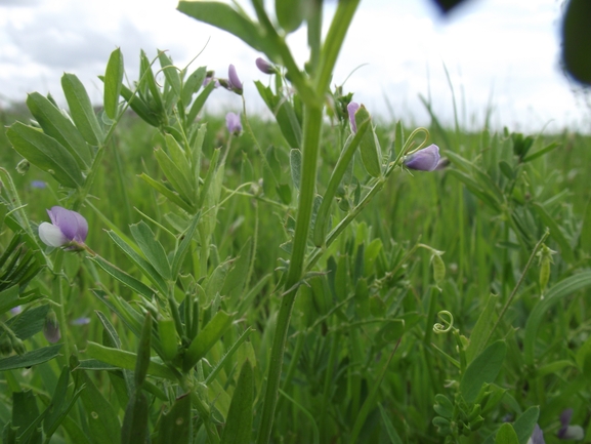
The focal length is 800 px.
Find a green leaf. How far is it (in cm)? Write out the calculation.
Position in the image: (126, 360)
Endpoints: (86, 348), (175, 376)
Size in pixels = √((175 − 86)² + (376 − 348)²) = 93 px
Physical size ≈ 2.8 cm
Depth = focal length × physical size / size in pixels = 800 × 2.8 / 93 = 24.1 cm
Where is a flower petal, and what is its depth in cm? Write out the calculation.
Position in the image: (424, 159)
Endpoints: (406, 165), (438, 153)
Size in pixels = √((438 − 406)² + (165 − 153)²) = 34 px
Physical size ≈ 1.2 cm
Depth = focal length × physical size / size in pixels = 800 × 1.2 / 34 = 28.2 cm
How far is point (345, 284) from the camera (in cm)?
33.9
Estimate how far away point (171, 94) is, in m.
0.326
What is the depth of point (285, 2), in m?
0.188
